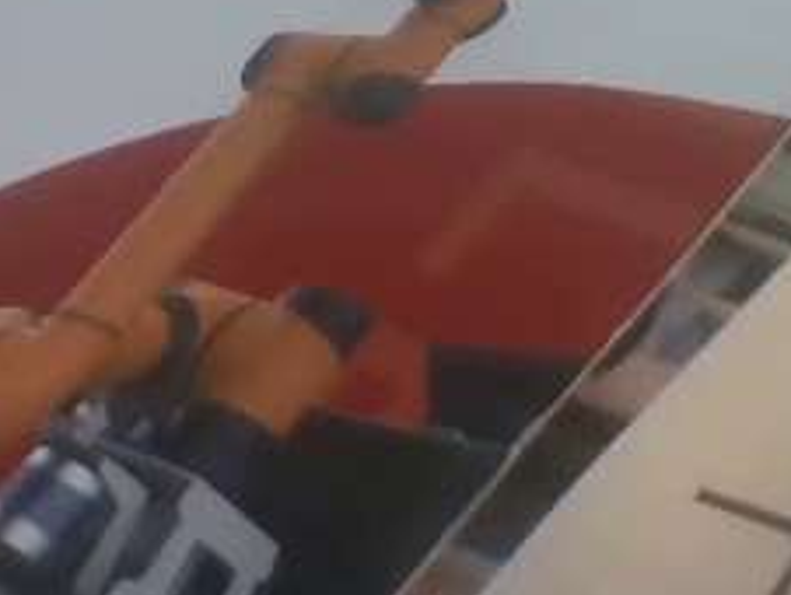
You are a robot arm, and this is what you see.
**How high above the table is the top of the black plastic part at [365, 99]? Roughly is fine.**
It reaches 4cm.

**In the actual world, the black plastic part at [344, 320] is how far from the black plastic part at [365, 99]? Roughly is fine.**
Roughly 6cm in a straight line.

